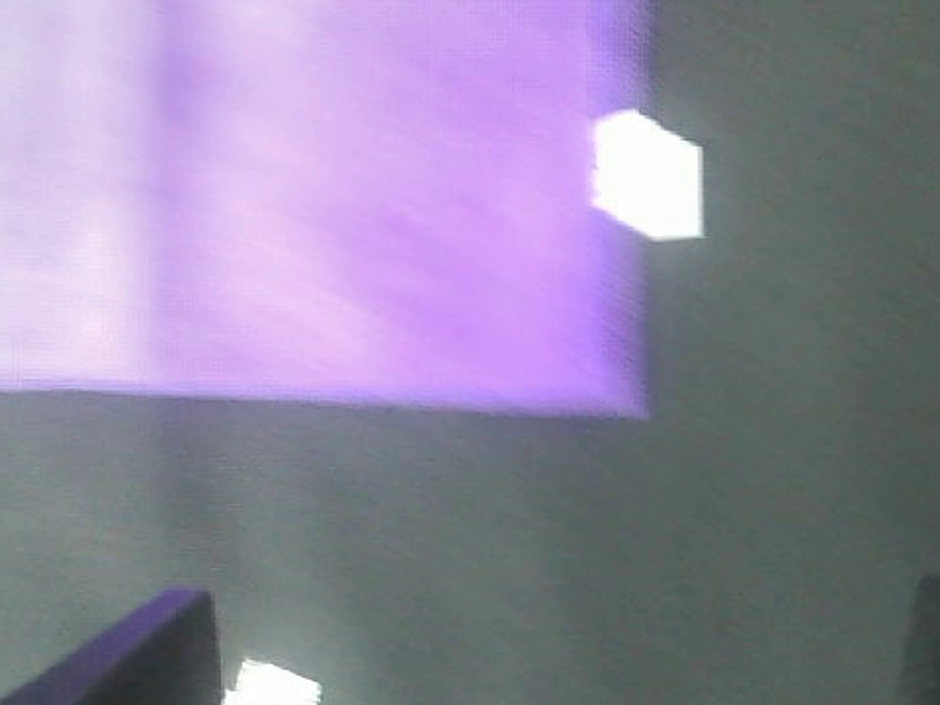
Q: Distance from the jaw tips to the tag along the approach axis?
a: 7.2 inches
b: 49.0 inches
c: 13.6 inches
d: 25.8 inches
A: a
Q: Determine whether the tag is positioned to the right of the gripper in the frame.
a: No
b: Yes
A: b
